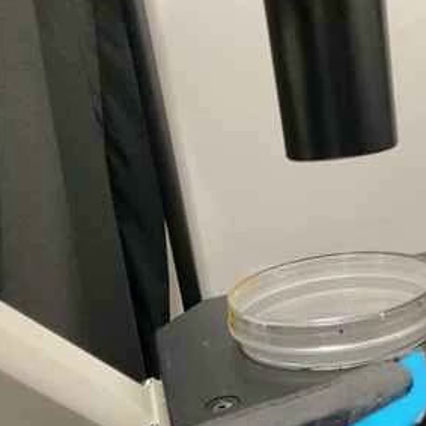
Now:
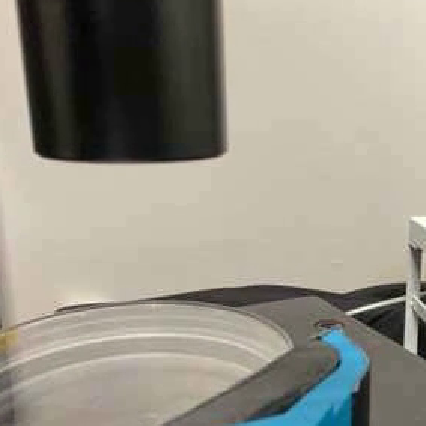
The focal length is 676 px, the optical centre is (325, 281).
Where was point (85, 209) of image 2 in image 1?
[265, 204]
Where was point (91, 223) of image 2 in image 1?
[270, 216]
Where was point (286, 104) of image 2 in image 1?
out of view
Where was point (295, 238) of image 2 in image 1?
out of view
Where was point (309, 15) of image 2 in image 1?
out of view
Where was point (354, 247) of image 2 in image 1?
out of view
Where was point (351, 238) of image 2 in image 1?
out of view
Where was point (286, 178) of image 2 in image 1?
out of view
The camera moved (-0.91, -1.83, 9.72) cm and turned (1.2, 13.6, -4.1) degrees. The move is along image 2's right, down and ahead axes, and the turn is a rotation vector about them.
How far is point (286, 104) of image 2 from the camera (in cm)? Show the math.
In image 1: out of view, so can't triangulate
Depth by eye ≈ 98.1 cm
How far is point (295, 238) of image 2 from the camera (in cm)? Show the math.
In image 1: out of view, so can't triangulate
Depth by eye ≈ 104.6 cm
